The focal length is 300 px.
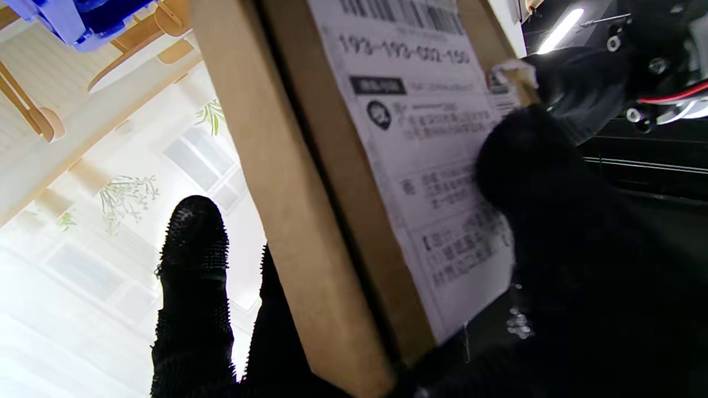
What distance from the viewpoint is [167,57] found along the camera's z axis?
504 mm

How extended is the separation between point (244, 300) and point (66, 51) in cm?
47.9

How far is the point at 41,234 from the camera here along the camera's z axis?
41.4 cm

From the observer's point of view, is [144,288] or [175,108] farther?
[175,108]

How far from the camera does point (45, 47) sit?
0.427 metres

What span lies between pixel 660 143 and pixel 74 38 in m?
2.972

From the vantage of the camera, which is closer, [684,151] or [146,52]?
[146,52]

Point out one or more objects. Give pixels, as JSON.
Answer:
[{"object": "label", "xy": [432, 166]}, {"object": "package", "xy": [289, 182]}]

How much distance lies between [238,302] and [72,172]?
1.065 feet

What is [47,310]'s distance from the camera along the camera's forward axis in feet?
1.349

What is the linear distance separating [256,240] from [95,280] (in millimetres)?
246

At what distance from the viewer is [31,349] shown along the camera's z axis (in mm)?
400

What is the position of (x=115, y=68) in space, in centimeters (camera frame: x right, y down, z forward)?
(-35.8, -20.8, 46.4)

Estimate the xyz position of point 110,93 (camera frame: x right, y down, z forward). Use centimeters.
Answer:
(-36.2, -16.8, 45.9)

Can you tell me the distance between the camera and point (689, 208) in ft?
5.991

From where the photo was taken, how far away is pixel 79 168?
0.437 metres

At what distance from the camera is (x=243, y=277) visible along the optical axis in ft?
1.849
